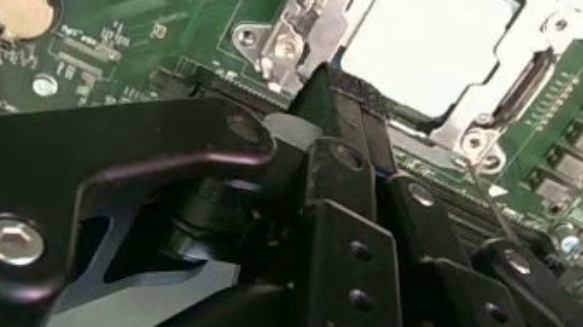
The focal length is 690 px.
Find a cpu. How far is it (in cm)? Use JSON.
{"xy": [442, 35], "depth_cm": 21.2}
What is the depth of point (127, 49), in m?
0.225
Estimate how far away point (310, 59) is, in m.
0.218
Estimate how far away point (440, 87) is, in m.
0.220
